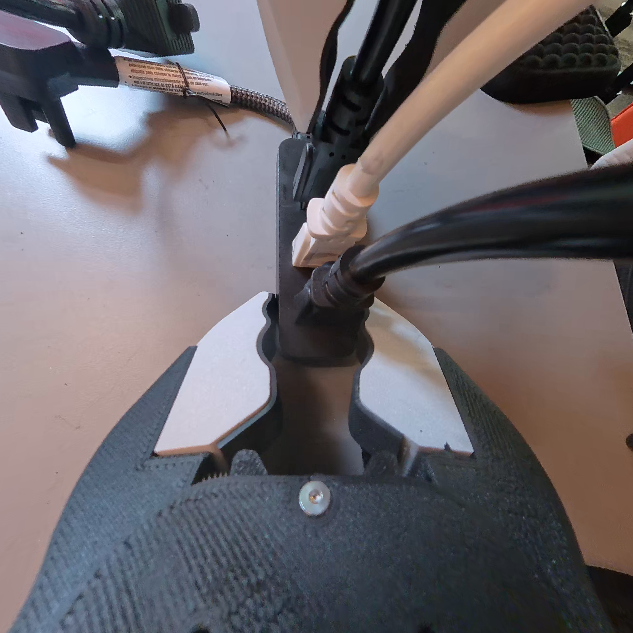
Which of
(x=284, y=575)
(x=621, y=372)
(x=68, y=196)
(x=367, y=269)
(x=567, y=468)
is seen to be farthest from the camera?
(x=621, y=372)

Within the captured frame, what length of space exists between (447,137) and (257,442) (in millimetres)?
245

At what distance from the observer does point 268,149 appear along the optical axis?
6.56 inches

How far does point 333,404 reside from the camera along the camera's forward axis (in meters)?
0.142

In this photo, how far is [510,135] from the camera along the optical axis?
0.218 m

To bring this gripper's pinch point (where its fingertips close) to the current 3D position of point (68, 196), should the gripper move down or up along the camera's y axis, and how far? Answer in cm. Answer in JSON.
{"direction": "up", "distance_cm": 5.2}

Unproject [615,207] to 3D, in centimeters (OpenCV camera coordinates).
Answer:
(2.9, -1.0, 2.5)

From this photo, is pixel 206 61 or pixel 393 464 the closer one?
pixel 393 464

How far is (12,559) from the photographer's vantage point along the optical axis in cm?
10.2

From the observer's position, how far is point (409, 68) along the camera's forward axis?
0.244ft

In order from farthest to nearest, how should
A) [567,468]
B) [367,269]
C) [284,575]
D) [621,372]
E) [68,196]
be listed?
[621,372] > [567,468] > [68,196] > [367,269] > [284,575]

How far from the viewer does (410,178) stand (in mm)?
187

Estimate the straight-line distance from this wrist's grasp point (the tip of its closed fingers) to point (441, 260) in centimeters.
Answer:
10.1

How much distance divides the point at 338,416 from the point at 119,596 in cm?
11.1

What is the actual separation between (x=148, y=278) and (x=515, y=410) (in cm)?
22.5

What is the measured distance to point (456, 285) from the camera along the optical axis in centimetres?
17.6

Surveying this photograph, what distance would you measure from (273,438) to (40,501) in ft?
0.366

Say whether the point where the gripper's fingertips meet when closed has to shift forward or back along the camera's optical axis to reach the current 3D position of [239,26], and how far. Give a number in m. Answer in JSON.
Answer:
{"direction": "forward", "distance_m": 0.037}

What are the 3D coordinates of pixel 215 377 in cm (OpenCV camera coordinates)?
(-3.1, 1.8, 8.0)

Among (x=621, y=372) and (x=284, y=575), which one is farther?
(x=621, y=372)

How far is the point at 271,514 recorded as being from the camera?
1.87 inches

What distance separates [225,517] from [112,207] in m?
0.158

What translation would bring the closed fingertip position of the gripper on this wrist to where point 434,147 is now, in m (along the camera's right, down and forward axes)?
(0.088, -0.117, 0.053)

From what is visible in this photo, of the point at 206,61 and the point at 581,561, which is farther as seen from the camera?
the point at 206,61

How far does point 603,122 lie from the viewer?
0.347m

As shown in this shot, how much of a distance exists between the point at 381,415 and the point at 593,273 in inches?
9.72

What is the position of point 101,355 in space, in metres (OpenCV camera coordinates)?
(-0.100, 0.018, 0.123)
